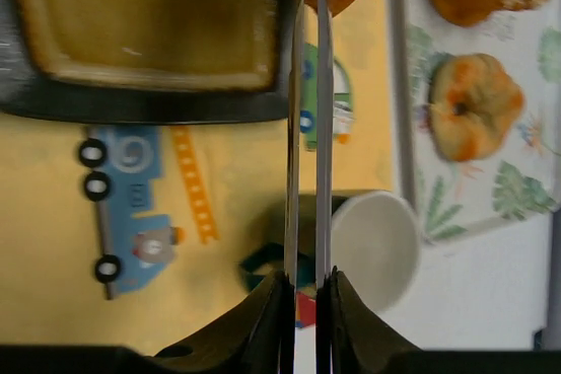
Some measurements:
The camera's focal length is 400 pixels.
Relative to where the bread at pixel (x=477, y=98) is in the frame, is the tray at pixel (x=463, y=200) up or down? Format: JSON
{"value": "down"}

Can you confirm whether the bread is narrower than 20 cm? Format: JSON
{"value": true}

